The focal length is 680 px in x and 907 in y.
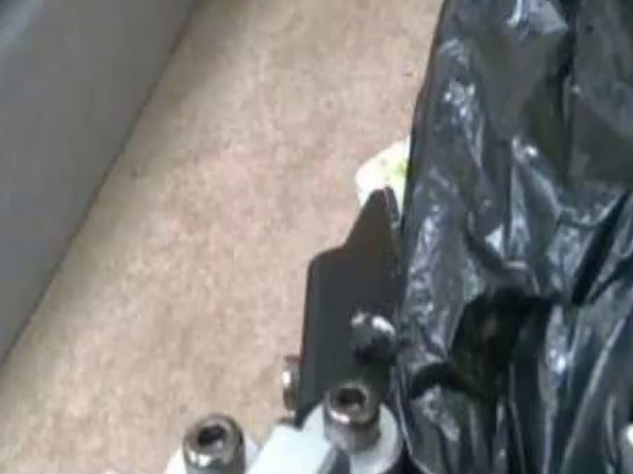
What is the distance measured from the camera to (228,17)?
0.860 metres

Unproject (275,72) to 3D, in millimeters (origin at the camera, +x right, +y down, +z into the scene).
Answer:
(-46, -139, 763)

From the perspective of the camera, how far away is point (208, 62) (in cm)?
81.3

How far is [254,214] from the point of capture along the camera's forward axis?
634mm

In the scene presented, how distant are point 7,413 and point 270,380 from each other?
0.783ft

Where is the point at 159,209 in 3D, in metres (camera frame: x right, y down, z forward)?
(-0.157, -0.020, 0.678)

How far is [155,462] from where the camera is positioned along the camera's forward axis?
510 mm

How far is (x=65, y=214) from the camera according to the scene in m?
0.679

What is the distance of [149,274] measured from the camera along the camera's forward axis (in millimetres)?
627

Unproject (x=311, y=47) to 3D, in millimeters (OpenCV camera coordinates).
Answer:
(-6, -162, 774)

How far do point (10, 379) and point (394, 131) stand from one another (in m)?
0.396

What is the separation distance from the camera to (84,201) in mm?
703

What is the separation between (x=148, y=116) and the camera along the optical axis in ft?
2.562

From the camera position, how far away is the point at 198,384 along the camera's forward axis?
0.539 meters

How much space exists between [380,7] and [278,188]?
0.806 ft

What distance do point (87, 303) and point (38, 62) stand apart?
0.177 metres

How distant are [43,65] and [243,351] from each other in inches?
11.54
